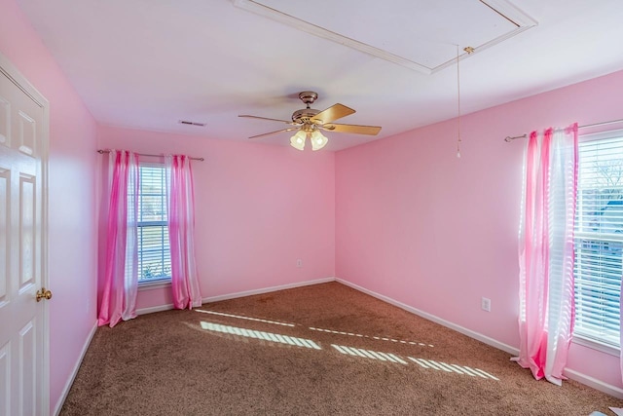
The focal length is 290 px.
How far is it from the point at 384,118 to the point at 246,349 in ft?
9.26

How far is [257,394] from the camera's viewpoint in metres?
2.17

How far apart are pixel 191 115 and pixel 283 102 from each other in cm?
112

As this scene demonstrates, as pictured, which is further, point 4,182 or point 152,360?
point 152,360

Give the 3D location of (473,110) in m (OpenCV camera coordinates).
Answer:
(1.67, -1.00, 2.98)

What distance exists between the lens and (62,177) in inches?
83.4

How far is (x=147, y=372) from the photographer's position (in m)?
2.44

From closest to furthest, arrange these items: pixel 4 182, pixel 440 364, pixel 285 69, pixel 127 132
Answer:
pixel 4 182
pixel 285 69
pixel 440 364
pixel 127 132

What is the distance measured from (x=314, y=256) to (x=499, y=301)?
9.40 feet

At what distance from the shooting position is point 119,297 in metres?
3.45

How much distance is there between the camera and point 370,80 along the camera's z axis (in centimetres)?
228

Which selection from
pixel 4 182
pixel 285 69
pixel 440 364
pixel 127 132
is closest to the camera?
pixel 4 182

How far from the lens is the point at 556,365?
2316mm

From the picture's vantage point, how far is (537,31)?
5.40 feet

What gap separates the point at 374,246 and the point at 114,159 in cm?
363

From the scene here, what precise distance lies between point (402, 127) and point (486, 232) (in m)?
1.56

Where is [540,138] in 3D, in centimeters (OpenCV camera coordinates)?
(195, -59, 246)

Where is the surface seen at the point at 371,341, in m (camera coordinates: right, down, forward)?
(0.62, 1.38, 3.00)

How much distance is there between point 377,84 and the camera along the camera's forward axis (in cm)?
236

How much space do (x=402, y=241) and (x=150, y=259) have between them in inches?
132

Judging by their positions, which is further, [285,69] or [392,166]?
[392,166]

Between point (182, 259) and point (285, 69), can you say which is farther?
point (182, 259)

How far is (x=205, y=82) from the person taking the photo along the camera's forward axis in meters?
2.31
